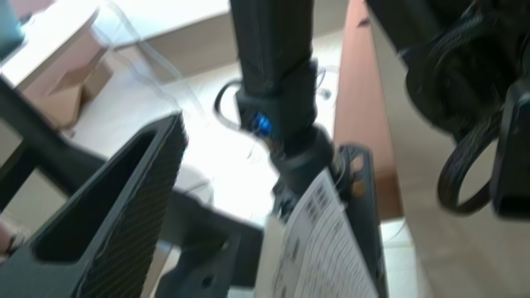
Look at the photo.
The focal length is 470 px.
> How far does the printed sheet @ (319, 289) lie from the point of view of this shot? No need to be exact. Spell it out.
Thirty-two centimetres.
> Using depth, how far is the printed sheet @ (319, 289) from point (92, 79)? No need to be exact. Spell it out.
Three hundred three centimetres.
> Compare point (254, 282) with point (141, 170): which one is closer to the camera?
Point (141, 170).
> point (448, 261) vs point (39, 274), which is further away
Point (448, 261).
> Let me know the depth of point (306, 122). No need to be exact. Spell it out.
Fifty-two centimetres.
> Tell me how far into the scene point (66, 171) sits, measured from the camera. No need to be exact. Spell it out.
Twenty-five centimetres.
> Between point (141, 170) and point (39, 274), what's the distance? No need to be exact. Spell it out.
Three centimetres.
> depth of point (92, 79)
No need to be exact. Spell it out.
Three hundred nine centimetres.
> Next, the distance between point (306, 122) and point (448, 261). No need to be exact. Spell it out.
Fifty-eight centimetres.
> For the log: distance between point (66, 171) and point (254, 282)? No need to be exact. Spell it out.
Eleven centimetres.
